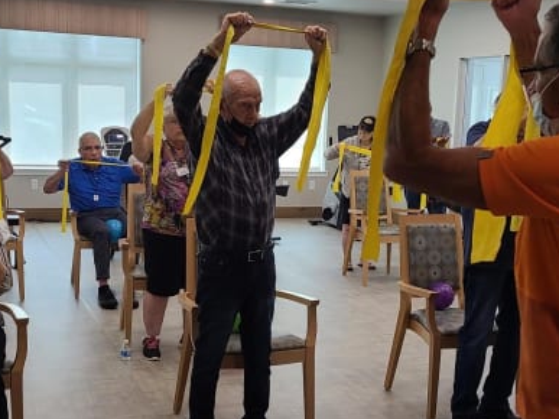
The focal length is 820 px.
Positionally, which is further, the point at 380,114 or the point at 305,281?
the point at 305,281

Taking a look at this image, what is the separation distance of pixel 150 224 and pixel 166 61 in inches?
290

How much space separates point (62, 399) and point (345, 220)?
4704 mm

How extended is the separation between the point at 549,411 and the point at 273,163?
2.07 meters

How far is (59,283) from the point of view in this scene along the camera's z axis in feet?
22.4

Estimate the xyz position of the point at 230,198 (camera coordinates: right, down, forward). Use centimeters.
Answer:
(-19, -4, 313)

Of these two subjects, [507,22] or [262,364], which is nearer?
[507,22]

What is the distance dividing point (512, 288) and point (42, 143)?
29.9ft

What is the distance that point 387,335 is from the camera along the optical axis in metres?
5.53

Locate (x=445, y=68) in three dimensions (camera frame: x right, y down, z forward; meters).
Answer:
(2.27, -1.92, 11.22)

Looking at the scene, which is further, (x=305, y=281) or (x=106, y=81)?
(x=106, y=81)

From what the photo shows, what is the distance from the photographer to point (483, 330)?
3.67 metres

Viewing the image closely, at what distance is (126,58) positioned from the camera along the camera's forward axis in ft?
38.8

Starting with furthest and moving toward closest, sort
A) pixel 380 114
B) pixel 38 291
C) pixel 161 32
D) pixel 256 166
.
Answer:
pixel 161 32 > pixel 38 291 > pixel 256 166 > pixel 380 114

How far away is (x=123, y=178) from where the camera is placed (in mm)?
6788

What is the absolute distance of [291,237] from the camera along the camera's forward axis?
10.2m

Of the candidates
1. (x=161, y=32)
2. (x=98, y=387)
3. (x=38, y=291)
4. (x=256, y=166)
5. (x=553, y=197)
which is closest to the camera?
(x=553, y=197)

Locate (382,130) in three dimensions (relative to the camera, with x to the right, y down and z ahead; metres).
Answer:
(0.18, -0.13, 1.40)

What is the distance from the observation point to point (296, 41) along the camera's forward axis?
12309 millimetres

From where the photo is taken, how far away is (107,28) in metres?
11.3

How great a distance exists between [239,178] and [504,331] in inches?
57.4

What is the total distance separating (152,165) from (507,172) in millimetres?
3848

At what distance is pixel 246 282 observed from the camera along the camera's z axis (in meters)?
3.18
